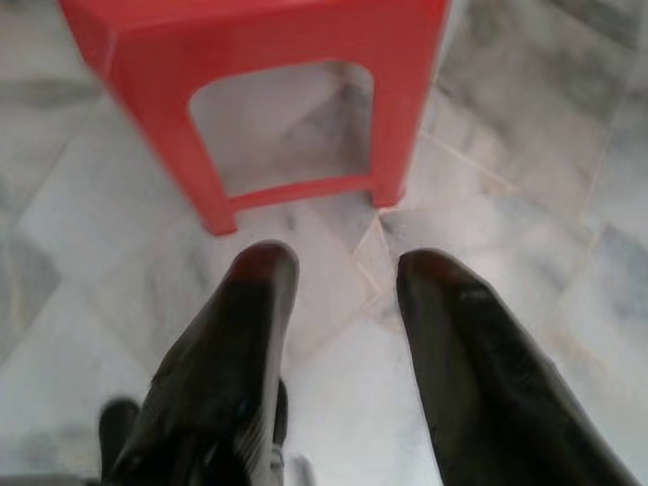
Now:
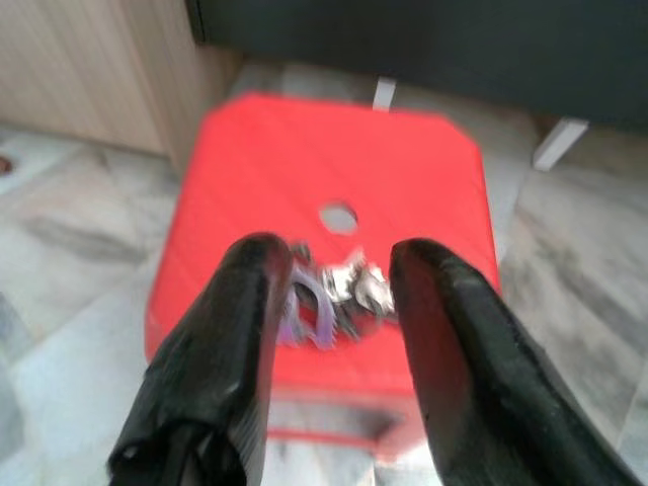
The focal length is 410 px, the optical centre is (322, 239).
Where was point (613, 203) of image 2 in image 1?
out of view
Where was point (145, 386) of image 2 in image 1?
on the gripper
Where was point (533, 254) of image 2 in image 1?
out of view
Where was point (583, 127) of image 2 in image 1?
out of view
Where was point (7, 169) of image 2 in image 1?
out of view
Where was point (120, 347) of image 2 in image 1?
[112, 179]
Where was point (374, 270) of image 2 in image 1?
out of view
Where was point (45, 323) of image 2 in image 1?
[30, 178]
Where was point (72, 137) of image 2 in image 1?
out of view
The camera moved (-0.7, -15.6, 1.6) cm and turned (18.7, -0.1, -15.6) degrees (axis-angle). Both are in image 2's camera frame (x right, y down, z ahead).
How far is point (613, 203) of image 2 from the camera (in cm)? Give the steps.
In image 1: out of view, so can't triangulate
Depth ≈ 94.9 cm
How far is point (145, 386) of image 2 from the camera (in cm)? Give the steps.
In image 1: it moves with the camera, so can't triangulate
Depth ≈ 6.1 cm
